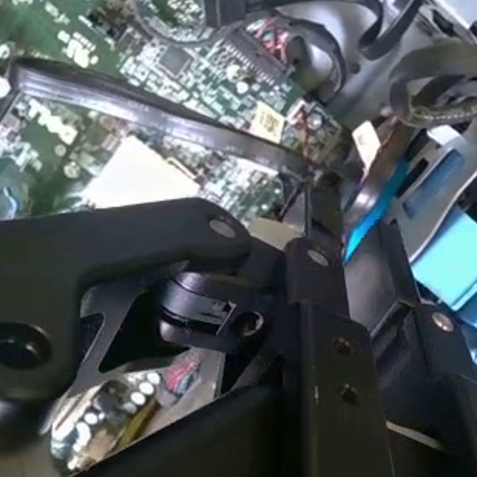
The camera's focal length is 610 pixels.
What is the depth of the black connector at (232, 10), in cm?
27.1
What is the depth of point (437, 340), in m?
0.12
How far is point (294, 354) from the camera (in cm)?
8.9
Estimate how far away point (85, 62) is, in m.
0.29
